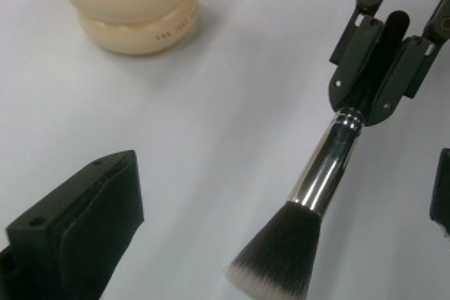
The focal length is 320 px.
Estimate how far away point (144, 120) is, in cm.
23.8
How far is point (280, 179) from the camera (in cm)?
21.7
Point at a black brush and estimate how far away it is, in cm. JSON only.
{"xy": [271, 268], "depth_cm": 9.0}
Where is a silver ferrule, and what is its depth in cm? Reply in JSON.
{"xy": [322, 174], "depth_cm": 11.2}
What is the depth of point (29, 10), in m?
0.30
